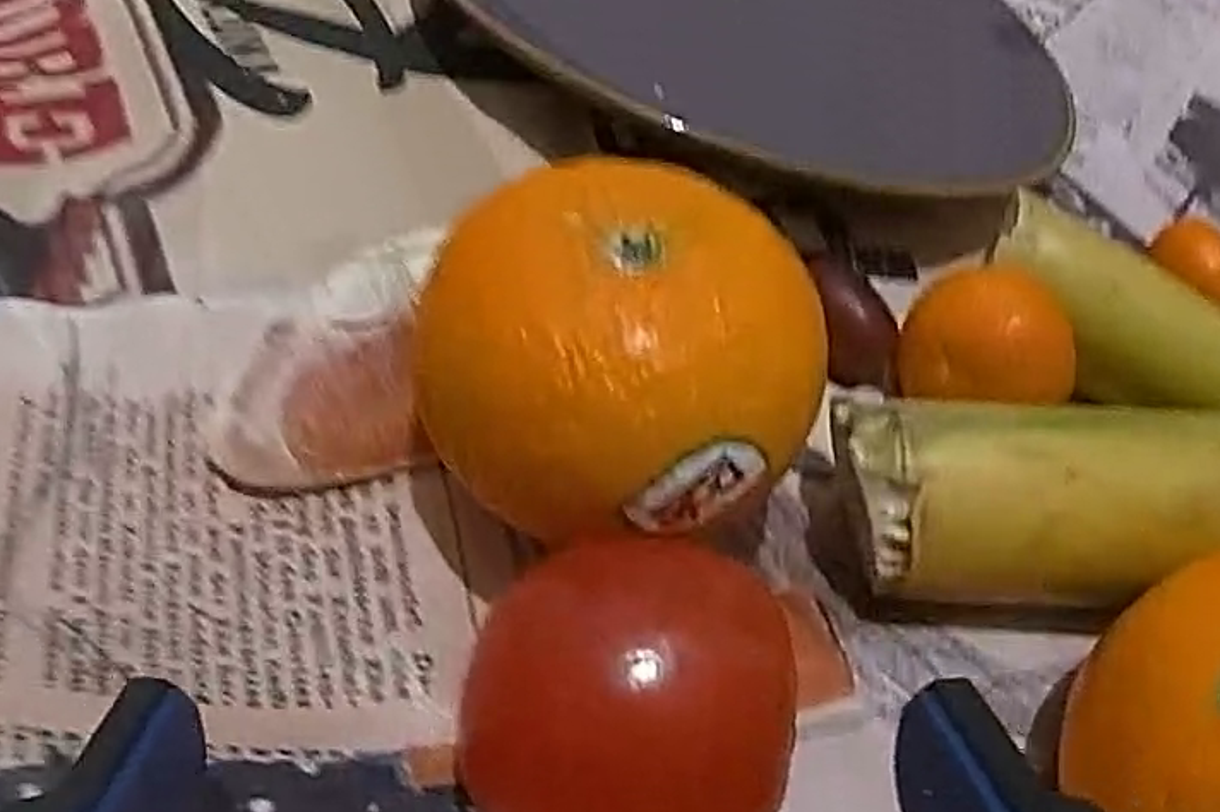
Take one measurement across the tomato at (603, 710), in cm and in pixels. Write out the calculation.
True span ≈ 4.4 cm
Edges: (461, 692), (795, 736)
Span in pixels = √((795 - 461)² + (736 - 692)²) = 337 px
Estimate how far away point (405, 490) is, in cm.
18.3
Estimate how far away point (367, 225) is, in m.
0.217
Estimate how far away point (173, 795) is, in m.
0.099
